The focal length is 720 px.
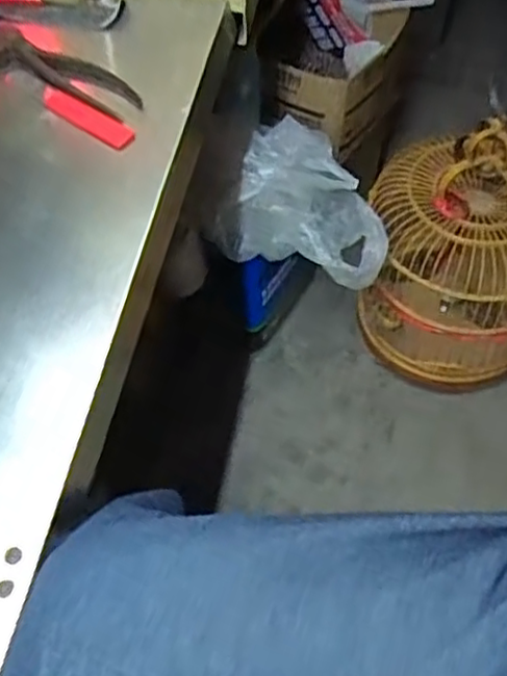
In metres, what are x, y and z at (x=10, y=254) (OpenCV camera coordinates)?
(-0.201, -0.070, 0.593)

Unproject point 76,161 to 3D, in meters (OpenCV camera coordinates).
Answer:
(-0.158, -0.157, 0.634)

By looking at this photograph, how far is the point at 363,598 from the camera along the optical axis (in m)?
0.380

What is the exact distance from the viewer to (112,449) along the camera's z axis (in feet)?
4.621

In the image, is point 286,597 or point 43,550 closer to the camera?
point 286,597

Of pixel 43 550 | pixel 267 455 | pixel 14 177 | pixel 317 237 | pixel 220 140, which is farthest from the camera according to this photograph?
pixel 267 455

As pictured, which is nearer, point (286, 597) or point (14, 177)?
point (286, 597)

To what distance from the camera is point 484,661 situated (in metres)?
0.357

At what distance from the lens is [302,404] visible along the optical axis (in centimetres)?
131.8

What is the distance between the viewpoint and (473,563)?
38.9 centimetres

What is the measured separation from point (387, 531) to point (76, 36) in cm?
61.6

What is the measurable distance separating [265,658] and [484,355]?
3.128 ft

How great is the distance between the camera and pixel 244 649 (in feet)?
1.220

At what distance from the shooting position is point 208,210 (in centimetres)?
99.4

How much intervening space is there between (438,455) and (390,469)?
101mm

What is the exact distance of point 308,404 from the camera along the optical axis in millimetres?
1320

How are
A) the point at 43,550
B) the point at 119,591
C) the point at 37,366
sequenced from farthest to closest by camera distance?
1. the point at 37,366
2. the point at 43,550
3. the point at 119,591

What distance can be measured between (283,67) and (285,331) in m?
0.558

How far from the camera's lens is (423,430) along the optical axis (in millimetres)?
1327

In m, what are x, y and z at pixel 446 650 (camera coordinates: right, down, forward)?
(0.097, 0.157, 0.362)

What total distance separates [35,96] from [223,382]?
2.718 feet

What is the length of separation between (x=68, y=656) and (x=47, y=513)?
114 mm

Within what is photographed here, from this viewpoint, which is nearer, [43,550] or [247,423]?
[43,550]
